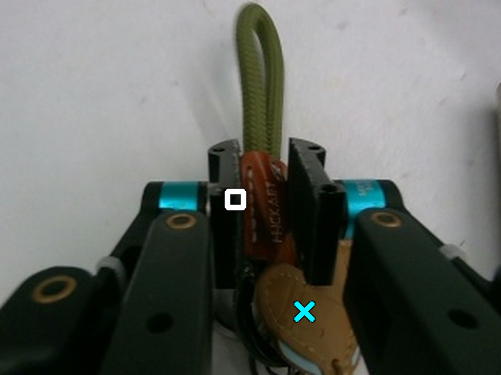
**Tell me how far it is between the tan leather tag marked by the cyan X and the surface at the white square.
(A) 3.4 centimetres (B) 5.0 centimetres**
A

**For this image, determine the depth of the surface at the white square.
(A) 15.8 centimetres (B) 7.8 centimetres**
B

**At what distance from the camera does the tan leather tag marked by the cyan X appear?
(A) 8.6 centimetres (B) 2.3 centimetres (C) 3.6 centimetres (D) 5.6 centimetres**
A

